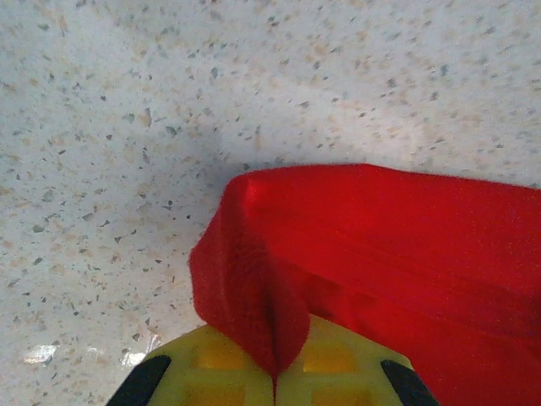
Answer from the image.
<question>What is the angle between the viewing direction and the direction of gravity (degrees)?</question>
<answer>17</answer>
